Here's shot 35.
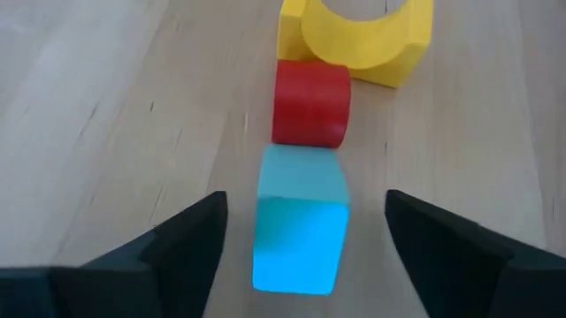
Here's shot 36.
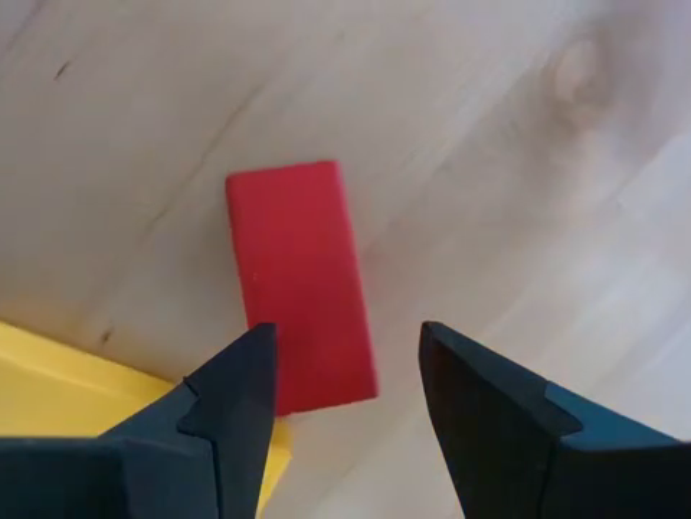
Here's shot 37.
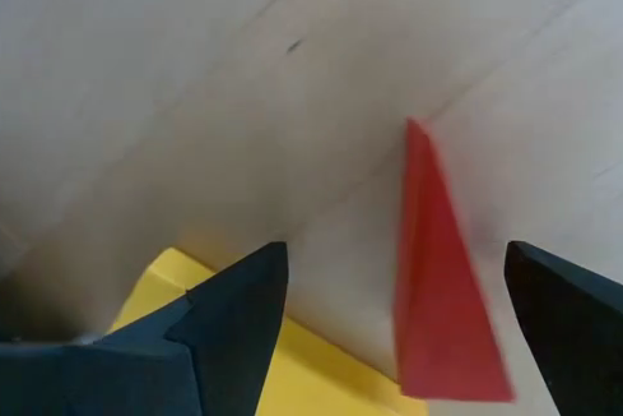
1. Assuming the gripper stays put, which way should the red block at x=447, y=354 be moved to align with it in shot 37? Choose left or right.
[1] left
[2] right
1
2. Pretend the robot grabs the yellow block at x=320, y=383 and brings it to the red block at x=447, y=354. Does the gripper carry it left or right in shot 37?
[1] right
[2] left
1
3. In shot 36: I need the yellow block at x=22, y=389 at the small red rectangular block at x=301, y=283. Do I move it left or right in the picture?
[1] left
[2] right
2
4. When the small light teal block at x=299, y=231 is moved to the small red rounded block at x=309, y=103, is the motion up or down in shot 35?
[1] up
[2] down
1
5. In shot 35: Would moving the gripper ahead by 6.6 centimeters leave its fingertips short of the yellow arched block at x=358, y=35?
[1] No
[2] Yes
1
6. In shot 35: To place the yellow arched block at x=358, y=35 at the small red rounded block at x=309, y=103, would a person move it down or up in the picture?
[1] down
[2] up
1
